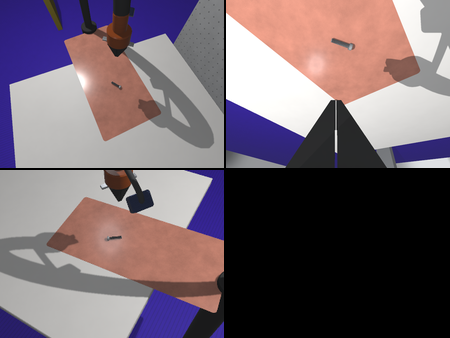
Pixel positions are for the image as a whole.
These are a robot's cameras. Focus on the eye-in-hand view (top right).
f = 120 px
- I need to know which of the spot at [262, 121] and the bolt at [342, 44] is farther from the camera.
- the spot at [262, 121]
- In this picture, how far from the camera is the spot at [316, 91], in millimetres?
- 413 mm
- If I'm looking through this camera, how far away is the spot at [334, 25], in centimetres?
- 26.2 cm
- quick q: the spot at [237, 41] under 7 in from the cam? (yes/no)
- no
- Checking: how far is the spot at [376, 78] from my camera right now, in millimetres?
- 366 mm
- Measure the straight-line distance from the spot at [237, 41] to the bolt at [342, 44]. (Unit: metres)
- 0.252 m
